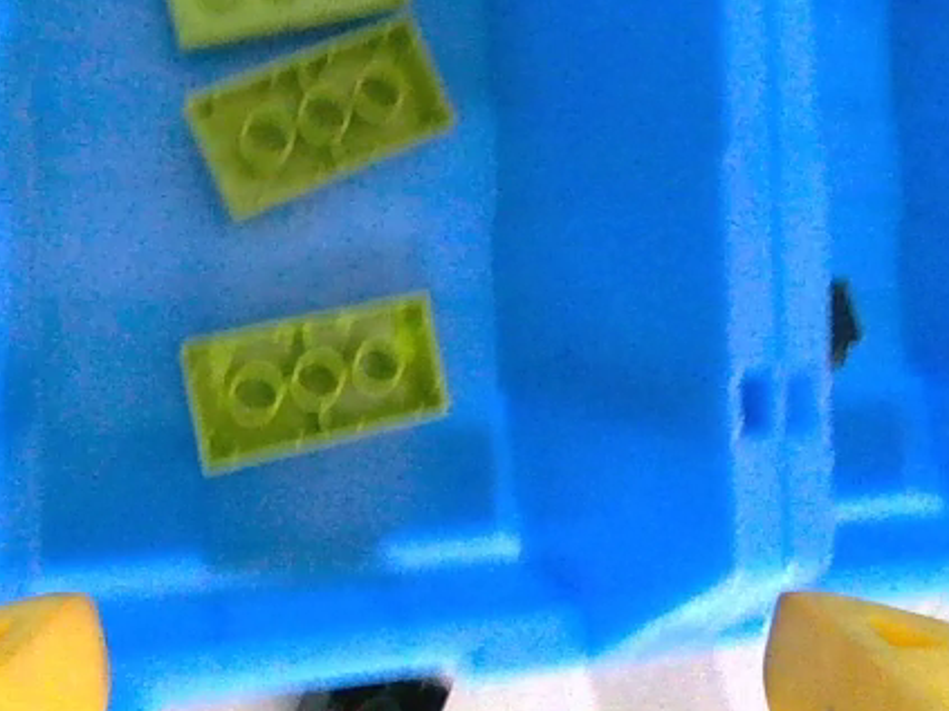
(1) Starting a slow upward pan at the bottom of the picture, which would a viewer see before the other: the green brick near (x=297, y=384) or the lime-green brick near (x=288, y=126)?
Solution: the green brick
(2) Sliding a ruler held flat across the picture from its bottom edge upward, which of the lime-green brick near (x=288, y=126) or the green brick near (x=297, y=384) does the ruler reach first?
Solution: the green brick
